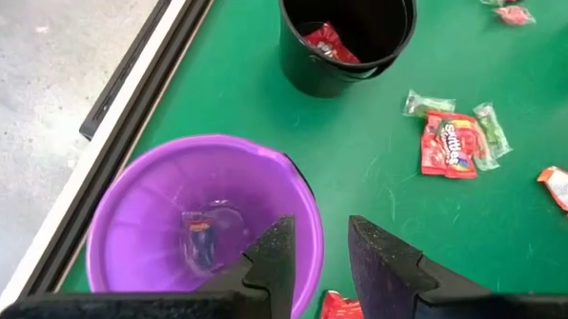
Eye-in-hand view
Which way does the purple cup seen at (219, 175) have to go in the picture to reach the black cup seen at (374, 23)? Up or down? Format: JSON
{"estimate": "up"}
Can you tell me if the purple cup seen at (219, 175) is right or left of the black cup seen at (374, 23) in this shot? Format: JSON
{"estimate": "left"}
